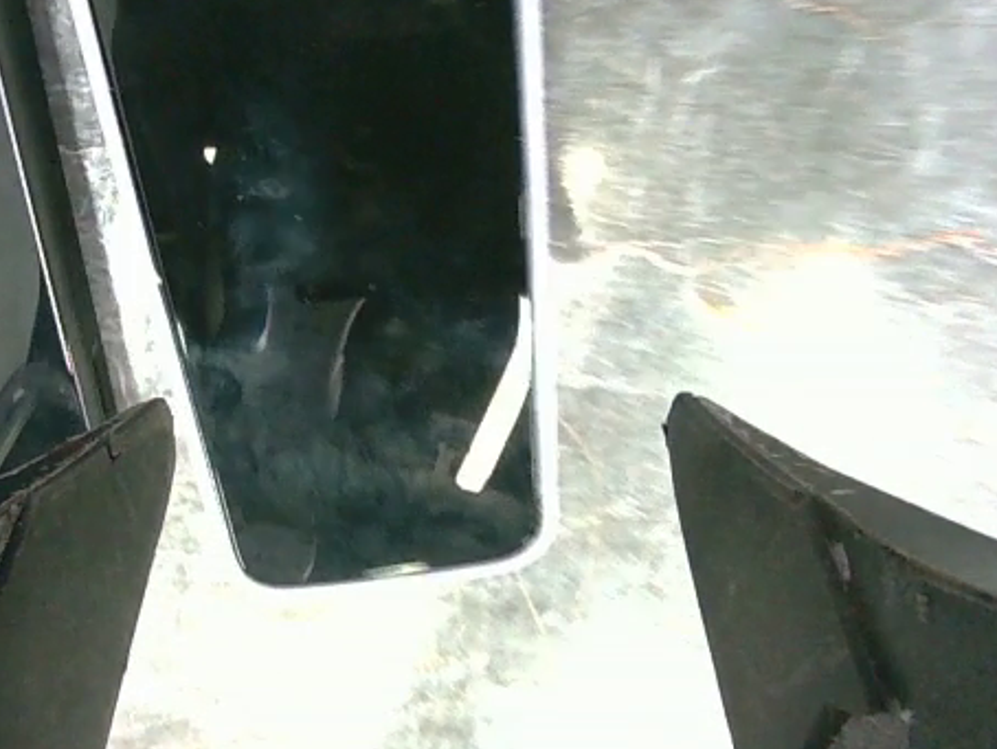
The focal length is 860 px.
Operator: Sliding the white-cased phone straight sideways out of the frame, which way is the shorter trip, right or left?
Robot: left
Operator: To slide the white-cased phone to the nearest side edge of the photo, which way should it move, right or left?
Robot: left
